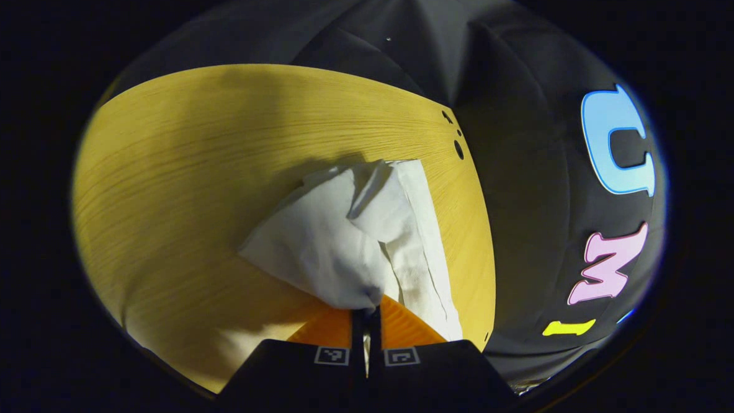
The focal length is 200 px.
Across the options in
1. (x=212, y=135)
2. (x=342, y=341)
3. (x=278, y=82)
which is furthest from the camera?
(x=278, y=82)

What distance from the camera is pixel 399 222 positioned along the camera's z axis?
0.19 m

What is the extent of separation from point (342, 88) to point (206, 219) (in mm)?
208

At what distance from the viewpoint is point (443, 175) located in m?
0.31

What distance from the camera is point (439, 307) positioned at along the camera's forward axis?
22.3 cm

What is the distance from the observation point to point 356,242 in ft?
0.49

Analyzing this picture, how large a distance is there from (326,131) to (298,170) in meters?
0.06

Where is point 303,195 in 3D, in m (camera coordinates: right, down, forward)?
(-0.044, -0.009, 0.131)

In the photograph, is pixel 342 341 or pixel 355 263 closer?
pixel 342 341

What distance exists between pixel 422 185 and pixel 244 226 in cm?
20.5

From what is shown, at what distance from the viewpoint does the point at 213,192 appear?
99 mm

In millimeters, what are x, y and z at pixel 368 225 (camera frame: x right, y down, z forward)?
(2, 17, 160)

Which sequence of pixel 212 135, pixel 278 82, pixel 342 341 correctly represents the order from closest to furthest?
pixel 342 341 → pixel 212 135 → pixel 278 82

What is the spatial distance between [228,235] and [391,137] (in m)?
0.21

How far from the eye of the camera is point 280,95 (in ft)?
0.46

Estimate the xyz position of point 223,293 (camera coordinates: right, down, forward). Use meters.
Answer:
(-0.090, 0.062, 0.088)

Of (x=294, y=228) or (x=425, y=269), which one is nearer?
(x=294, y=228)

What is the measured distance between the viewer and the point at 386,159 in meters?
0.21

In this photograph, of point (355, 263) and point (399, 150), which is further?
point (399, 150)

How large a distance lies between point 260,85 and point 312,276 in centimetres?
18.8

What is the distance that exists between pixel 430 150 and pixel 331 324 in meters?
0.29

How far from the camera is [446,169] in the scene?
32.6 centimetres

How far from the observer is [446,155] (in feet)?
1.12
